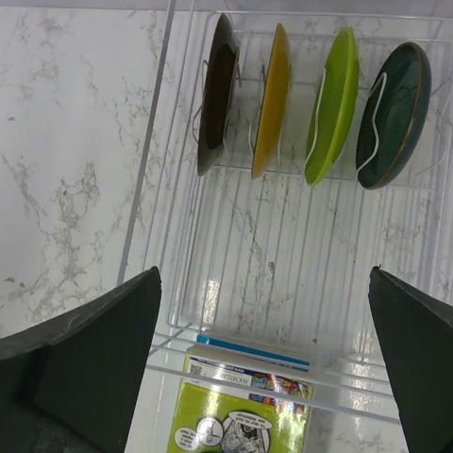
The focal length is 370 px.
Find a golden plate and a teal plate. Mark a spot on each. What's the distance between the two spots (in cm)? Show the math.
Golden plate: pixel (271, 99), depth ≈ 30.4 cm
Teal plate: pixel (393, 113), depth ≈ 33.8 cm
Difference in the image plane ≈ 11.2 cm
Depth difference = 33.8 - 30.4 = 3.4 cm
Straight-line distance = √(difference in the image plane² + depth difference²) = √(11.2² + 3.4²) = 11.7 cm
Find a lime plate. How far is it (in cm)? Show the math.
Location: (334, 95)
Edges: (317, 183), (351, 29)
Span in the image = √((351 - 317)² + (183 - 29)²) = 158 px
Physical span ≈ 13.3 cm
Depth = focal length × physical span / span in the image = 370 × 13.3 / 158 = 31.1 cm
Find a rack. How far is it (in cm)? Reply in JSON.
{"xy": [278, 255], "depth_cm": 43.3}
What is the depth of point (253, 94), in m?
0.461
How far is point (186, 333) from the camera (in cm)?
44.2
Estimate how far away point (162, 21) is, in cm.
49.6
